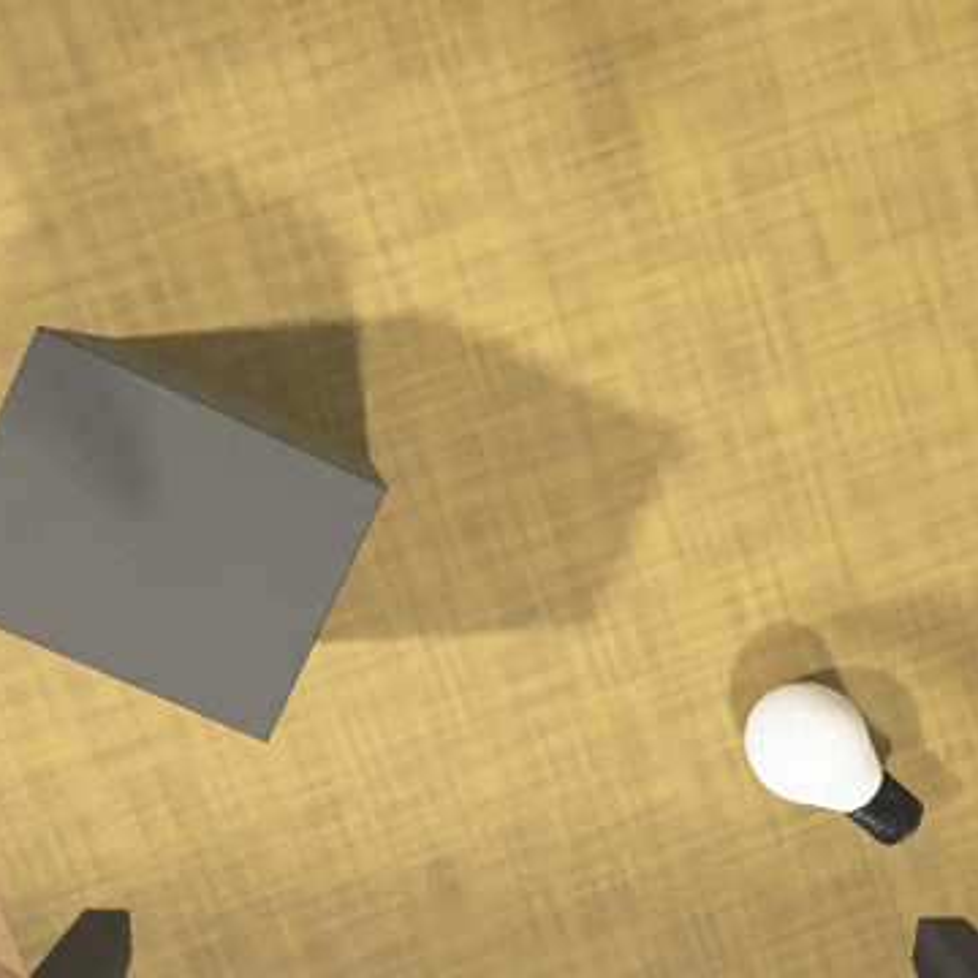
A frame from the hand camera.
Query: How far left/right must the TCP travel to sit in line with the bulb seen at (827,759)?
Result: 7.5 centimetres to the right
Query: vertical offset, wrist-cam image, gripper line to the block seen at (156,528)
Result: 2.5 centimetres up
Query: In the direction the gripper is pointing, how far off is the block seen at (156,528)?
Result: 6.7 centimetres
Query: tcp to the bulb seen at (827,759) along the approach axis, how far
Result: 11.2 centimetres
